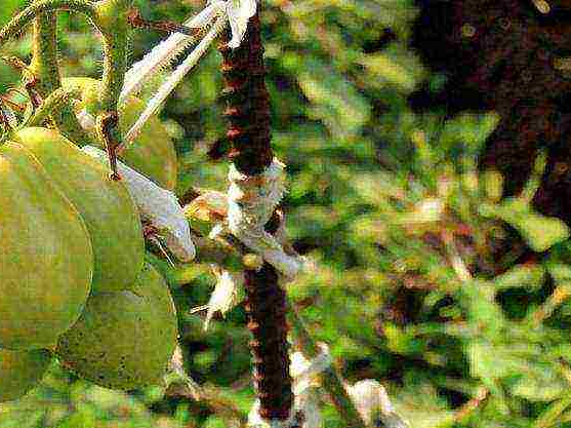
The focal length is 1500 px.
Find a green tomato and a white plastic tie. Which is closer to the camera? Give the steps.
Green tomato: pixel (8, 248), depth: about 51.9 cm
White plastic tie: pixel (172, 82), depth: about 57.6 cm
Depths: 51.9 < 57.6
Closer: green tomato
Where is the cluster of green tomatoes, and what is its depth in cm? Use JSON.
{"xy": [16, 273], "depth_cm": 51.8}
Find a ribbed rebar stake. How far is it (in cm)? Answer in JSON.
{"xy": [271, 362], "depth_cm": 73.1}
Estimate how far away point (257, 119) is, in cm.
65.4
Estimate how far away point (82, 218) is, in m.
0.537
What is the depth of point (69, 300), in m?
0.525
